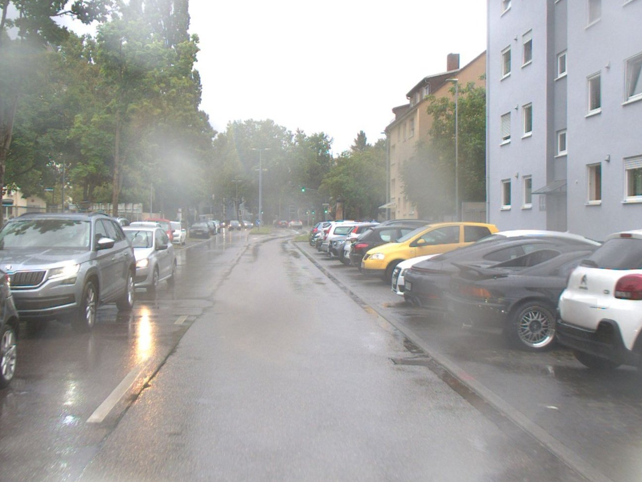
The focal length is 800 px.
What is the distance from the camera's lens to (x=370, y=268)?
21.0 m

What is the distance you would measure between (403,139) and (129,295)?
4917cm

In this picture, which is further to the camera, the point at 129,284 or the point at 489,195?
the point at 489,195

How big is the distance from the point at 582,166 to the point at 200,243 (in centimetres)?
4559

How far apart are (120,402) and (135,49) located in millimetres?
27465

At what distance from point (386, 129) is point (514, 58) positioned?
1325 inches

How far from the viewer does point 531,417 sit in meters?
6.48

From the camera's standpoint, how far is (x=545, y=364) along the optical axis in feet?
31.8

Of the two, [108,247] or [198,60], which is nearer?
[108,247]

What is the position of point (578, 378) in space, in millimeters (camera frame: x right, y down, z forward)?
(2594, 1318, 8270)

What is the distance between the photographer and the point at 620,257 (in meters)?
7.47

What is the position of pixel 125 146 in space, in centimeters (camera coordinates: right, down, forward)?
(-825, -378, 3350)

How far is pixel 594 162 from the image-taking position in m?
26.1

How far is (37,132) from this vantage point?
3852cm

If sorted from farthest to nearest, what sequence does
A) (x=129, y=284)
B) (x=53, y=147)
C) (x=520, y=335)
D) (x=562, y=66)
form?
(x=53, y=147) > (x=562, y=66) > (x=129, y=284) > (x=520, y=335)

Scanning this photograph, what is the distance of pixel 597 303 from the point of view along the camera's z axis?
7797mm

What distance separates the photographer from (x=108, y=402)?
680cm

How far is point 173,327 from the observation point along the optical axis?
1148 cm

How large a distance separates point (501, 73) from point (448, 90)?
30.8 ft

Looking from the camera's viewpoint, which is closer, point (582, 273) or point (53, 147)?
point (582, 273)

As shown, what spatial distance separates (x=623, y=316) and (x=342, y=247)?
70.1 ft

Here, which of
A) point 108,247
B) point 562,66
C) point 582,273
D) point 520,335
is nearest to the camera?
point 582,273

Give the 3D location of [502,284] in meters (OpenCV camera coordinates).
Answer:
(2.20, 0.50, 9.89)
